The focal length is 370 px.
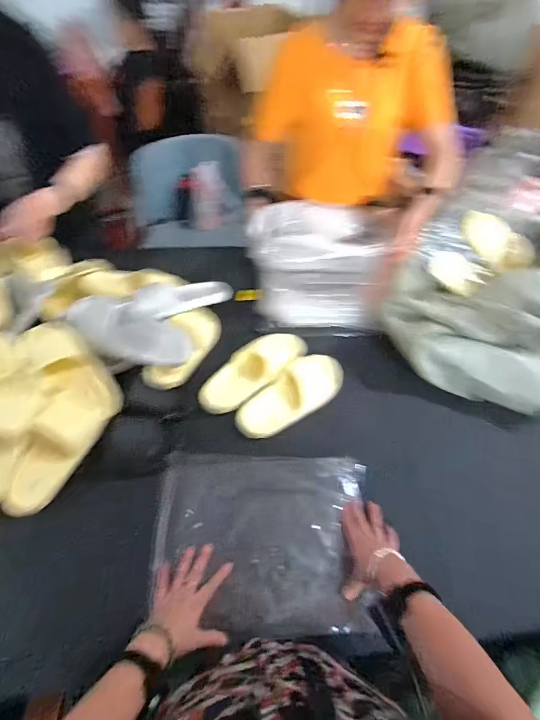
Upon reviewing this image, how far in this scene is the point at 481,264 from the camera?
0.896 metres

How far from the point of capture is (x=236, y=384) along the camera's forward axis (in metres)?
0.807

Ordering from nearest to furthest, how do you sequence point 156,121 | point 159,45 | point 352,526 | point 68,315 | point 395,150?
point 352,526, point 68,315, point 395,150, point 159,45, point 156,121

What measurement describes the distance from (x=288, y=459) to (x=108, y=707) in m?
0.457

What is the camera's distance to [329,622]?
0.608 metres

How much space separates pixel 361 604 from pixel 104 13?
8.700 ft

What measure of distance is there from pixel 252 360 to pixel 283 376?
0.080 m

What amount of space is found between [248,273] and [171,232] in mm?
698

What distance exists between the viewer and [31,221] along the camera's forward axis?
2.822ft

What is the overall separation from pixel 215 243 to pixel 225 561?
132.7 cm

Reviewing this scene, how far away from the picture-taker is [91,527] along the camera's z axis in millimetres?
676

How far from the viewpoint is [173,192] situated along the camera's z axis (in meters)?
1.640

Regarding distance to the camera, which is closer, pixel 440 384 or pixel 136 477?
pixel 136 477

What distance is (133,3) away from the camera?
181.9cm

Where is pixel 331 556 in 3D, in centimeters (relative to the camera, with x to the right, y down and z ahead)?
(11.2, 35.5, 66.3)

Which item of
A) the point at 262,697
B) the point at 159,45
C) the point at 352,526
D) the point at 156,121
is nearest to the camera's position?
the point at 262,697

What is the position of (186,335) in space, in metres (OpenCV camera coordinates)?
(-0.191, -0.056, 0.836)

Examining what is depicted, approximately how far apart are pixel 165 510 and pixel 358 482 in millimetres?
378

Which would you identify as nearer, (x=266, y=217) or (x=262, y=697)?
(x=262, y=697)

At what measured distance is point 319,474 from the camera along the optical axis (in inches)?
29.28

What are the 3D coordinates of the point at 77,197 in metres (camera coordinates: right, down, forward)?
(-0.476, -0.402, 0.908)

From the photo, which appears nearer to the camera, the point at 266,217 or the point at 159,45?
the point at 266,217

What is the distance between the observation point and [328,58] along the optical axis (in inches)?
32.66
